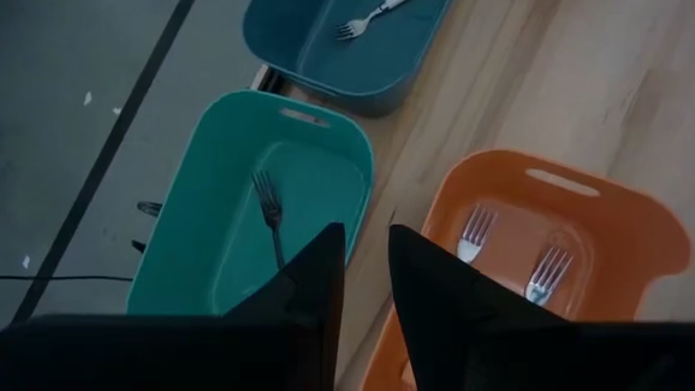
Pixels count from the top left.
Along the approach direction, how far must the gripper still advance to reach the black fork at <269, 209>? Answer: Approximately 33.9 cm.
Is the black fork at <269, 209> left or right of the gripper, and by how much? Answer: About 9.5 cm to the left, I think.
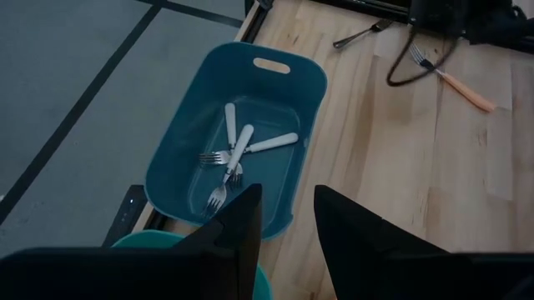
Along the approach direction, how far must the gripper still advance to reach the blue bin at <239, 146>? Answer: Approximately 33.5 cm.
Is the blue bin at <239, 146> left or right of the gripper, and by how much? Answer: About 6.2 cm to the left, I think.
